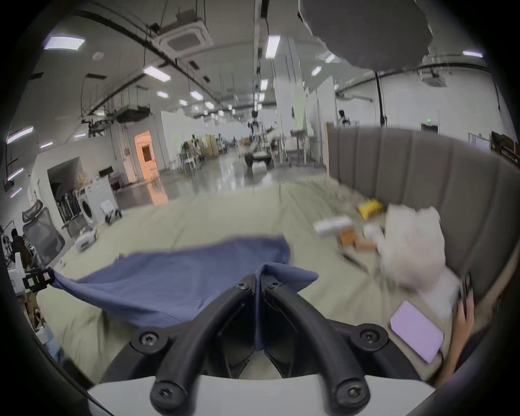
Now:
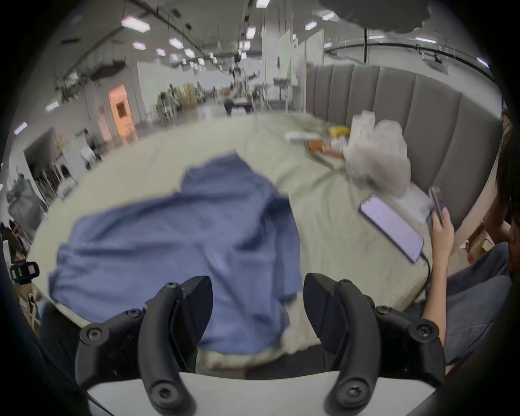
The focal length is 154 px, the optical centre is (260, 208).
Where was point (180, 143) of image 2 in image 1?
[202, 225]
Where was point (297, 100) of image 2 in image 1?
[314, 149]
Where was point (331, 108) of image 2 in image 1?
[357, 175]
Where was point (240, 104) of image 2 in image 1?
[260, 157]
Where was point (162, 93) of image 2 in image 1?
[186, 143]
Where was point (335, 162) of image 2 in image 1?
[369, 261]
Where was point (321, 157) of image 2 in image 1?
[355, 258]
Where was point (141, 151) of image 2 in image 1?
[161, 224]
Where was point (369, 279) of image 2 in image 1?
out of view
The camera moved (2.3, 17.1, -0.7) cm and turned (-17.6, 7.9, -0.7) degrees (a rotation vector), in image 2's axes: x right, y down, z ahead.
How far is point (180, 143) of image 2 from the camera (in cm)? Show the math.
Same point in image 1: (202, 225)
Lens distortion: too large to triangulate
Estimated depth ≈ 59.4 cm
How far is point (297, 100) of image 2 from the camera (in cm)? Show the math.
Same point in image 1: (314, 149)
Lens distortion: too large to triangulate
Estimated depth ≈ 310.9 cm
